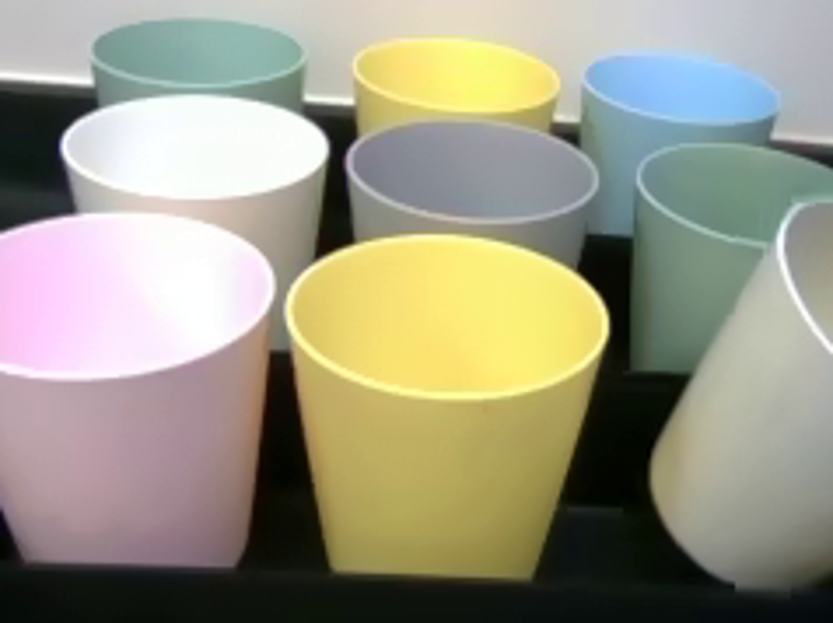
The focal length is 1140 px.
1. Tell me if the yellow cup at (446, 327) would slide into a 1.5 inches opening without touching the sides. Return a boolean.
False
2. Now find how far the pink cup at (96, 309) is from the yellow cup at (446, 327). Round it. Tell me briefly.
About 3 inches apart.
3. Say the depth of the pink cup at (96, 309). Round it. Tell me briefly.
Close to 11 inches.
